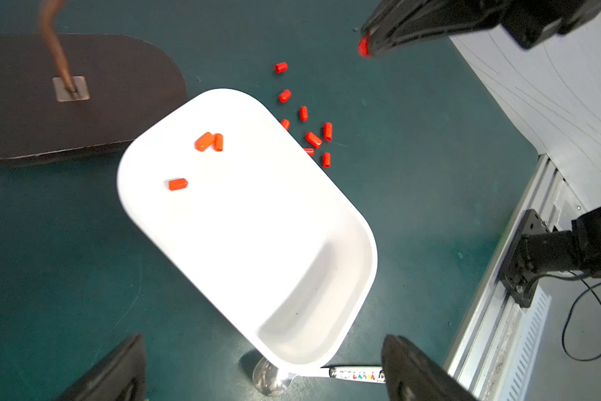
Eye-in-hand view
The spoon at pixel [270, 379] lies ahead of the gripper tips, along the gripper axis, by 3.2 inches.
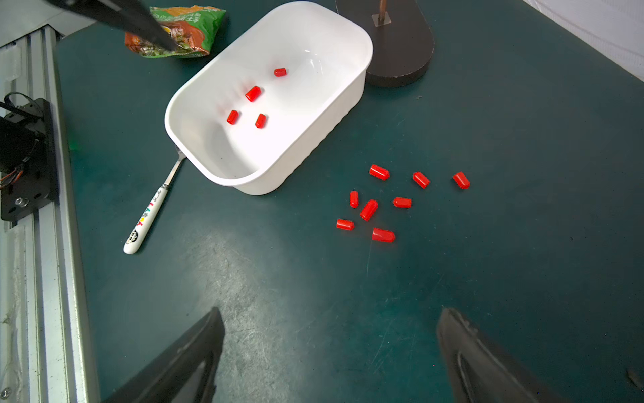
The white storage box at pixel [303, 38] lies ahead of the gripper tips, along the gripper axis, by 13.1 inches.
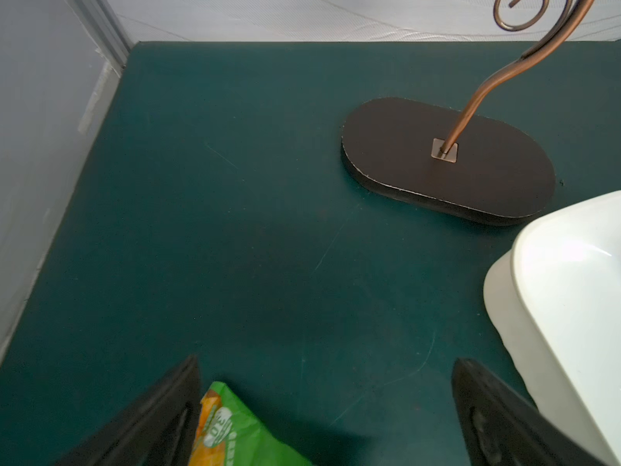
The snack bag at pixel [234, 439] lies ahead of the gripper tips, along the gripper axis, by 1.1 inches.
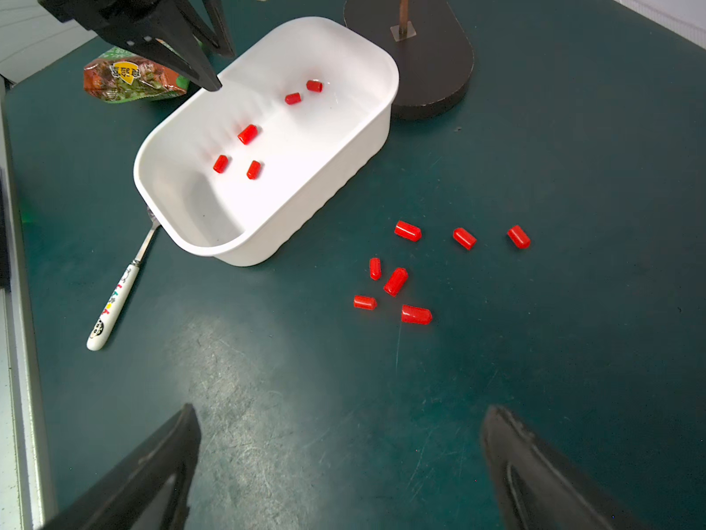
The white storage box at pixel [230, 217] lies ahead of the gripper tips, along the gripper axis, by 9.7 inches.
